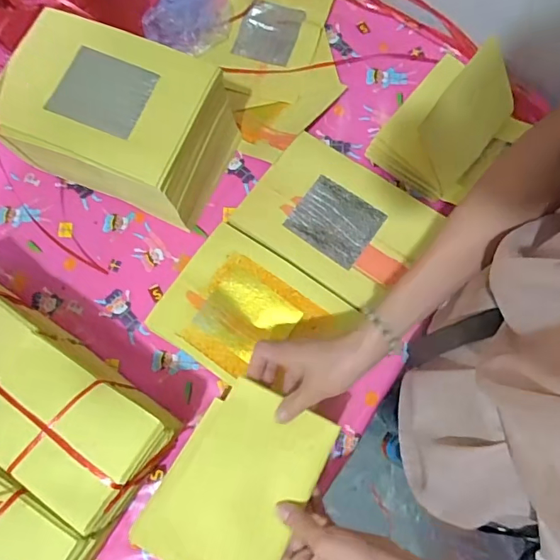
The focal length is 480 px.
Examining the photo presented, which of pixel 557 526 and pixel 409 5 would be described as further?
pixel 409 5

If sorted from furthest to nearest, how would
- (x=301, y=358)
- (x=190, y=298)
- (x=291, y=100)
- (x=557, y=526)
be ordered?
1. (x=291, y=100)
2. (x=190, y=298)
3. (x=301, y=358)
4. (x=557, y=526)

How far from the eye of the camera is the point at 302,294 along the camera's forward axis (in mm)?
583

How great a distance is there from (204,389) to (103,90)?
370 mm

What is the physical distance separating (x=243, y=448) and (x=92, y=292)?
0.987 ft

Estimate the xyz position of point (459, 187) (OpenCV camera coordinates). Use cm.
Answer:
(22.7, -11.7, 60.1)

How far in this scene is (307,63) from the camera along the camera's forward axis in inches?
27.05

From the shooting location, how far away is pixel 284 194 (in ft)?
2.031

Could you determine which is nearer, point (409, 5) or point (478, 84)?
point (478, 84)

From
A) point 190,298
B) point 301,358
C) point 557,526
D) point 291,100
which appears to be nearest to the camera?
point 557,526

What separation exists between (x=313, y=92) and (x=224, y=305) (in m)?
0.330

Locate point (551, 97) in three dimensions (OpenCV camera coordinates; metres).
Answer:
(0.380, -0.255, 0.665)

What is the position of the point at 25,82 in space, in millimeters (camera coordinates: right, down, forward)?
(-282, -220, 527)

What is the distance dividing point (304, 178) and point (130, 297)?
275mm

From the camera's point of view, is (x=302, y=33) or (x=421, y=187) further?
(x=302, y=33)

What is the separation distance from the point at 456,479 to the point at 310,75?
54.8 cm

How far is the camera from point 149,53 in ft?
1.788

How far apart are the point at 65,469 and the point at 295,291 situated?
30.7 cm

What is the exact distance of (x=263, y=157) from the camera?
65.0 cm

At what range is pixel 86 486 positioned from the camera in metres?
0.435

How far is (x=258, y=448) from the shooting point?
0.463 meters

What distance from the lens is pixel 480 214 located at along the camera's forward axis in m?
0.386

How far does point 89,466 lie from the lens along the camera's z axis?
1.446ft
